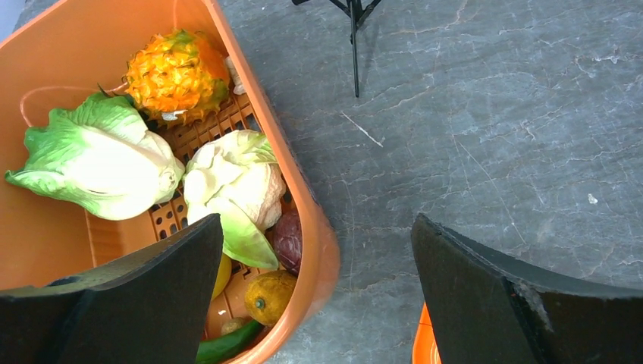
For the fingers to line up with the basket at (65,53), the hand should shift 27.9 centimetres left.
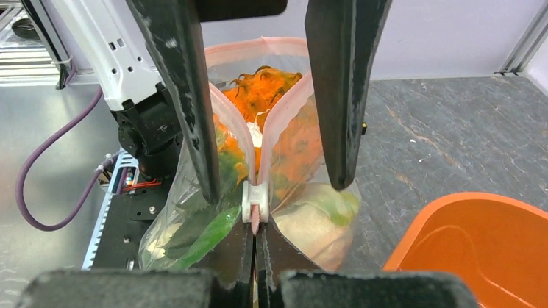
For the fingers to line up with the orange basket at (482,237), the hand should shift 21.4 centimetres right.
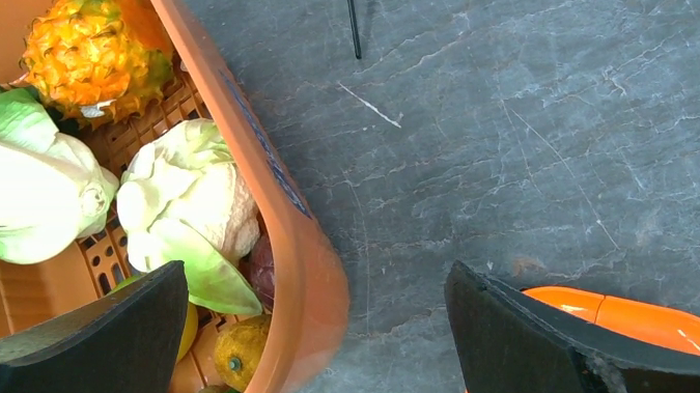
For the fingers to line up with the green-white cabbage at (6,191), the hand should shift 19.3 centimetres left.
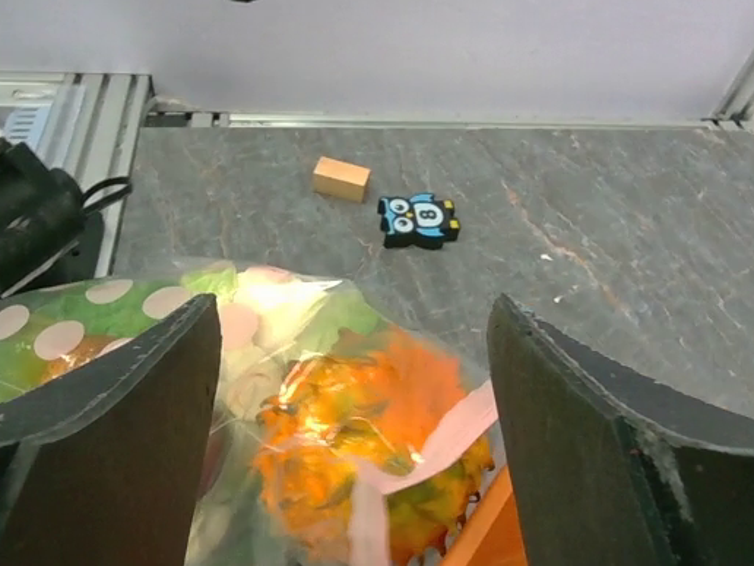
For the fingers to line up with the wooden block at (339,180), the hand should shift 1.8 centimetres left.
